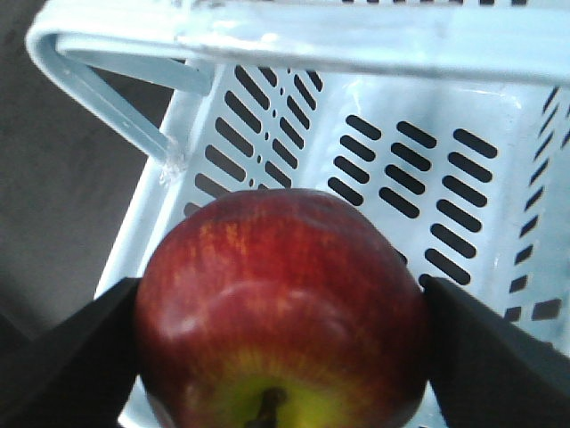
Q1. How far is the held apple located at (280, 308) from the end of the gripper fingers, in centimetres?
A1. approximately 2.1 cm

